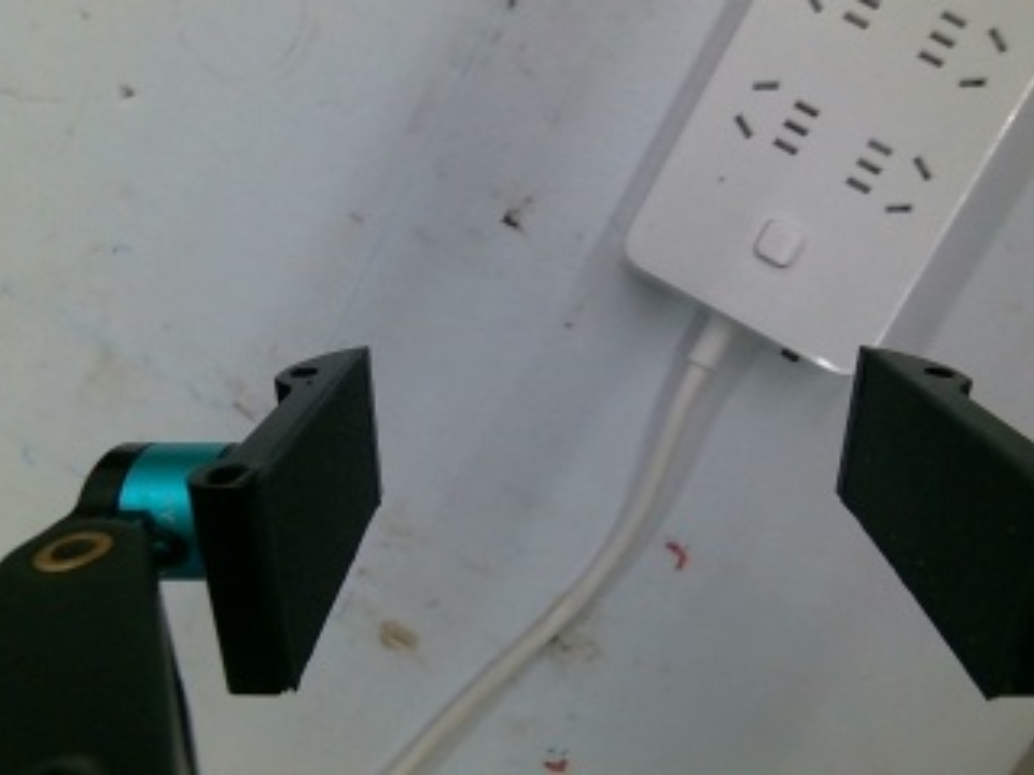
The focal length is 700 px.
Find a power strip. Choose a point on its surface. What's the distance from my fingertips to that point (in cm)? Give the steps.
Where the fingertips would meet: at (612, 400), depth: about 11.2 cm
Power strip: at (864, 95), depth: about 21.1 cm
Ahead = object depth - fingertip depth = 21.1 - 11.2 = 9.9 cm
Right of the fingertips: about 8.5 cm
Down from the fingertips: about -9.1 cm
Total distance = sqrt(ahead^2 + right^2 + down^2) = sqrt(9.9^2 + 8.5^2 + (-9.1)^2) = 15.9 cm
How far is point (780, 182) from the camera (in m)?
0.21
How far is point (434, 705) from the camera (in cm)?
26.8
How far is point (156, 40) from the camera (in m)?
0.26
